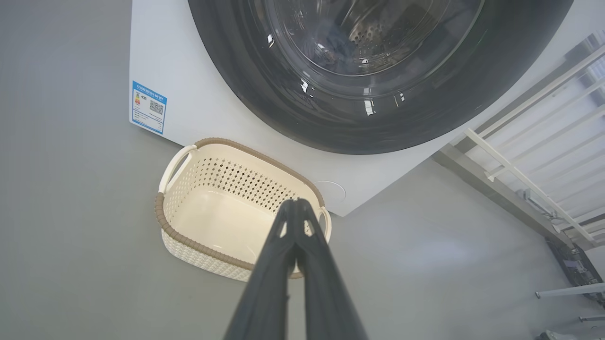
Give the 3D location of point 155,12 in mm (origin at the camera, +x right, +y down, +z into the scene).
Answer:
(-218, -228, 338)

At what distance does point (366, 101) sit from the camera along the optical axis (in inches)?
15.67

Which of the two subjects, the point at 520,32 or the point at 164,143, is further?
the point at 164,143

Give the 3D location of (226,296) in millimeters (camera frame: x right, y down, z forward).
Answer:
(-134, 237, 417)

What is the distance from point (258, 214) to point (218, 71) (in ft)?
1.076

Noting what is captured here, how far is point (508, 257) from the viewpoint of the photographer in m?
1.138

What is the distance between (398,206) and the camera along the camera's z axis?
906 mm

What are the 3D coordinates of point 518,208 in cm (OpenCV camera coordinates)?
(141.2, 28.4, 146.8)

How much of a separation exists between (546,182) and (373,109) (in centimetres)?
182.9

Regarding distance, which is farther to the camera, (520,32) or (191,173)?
(191,173)

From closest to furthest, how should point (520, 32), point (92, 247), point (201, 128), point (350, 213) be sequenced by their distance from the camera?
point (520, 32) → point (92, 247) → point (201, 128) → point (350, 213)

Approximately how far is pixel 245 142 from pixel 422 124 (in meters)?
0.342

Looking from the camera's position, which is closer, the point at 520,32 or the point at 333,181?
the point at 520,32

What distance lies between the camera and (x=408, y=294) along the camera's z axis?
0.653 meters

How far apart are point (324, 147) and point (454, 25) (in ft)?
0.882

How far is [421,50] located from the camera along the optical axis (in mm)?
369

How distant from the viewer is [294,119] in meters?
0.406

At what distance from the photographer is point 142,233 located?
41.1 cm

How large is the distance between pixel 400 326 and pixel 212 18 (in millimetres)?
751

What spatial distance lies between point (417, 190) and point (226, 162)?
2.992 ft

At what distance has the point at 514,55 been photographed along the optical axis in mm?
290

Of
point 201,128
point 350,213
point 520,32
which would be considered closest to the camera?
point 520,32

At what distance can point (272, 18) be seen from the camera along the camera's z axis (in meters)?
0.347
